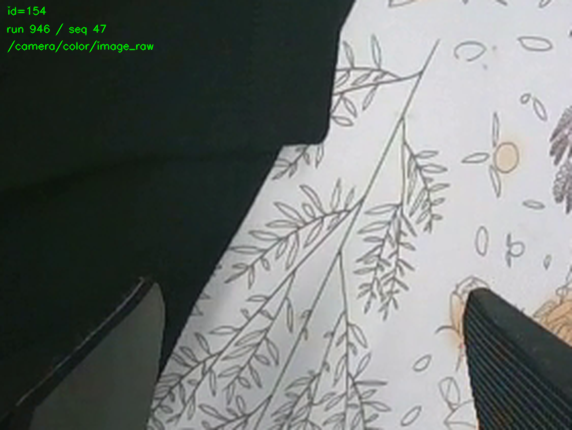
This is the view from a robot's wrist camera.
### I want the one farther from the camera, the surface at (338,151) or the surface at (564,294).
The surface at (564,294), by depth.

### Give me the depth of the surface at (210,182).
The surface at (210,182) sits about 17.6 cm away.

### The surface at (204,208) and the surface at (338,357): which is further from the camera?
The surface at (338,357) lies farther out.

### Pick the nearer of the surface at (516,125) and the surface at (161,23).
The surface at (161,23) is closer.

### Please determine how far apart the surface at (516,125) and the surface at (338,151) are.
That's roughly 6.0 cm.

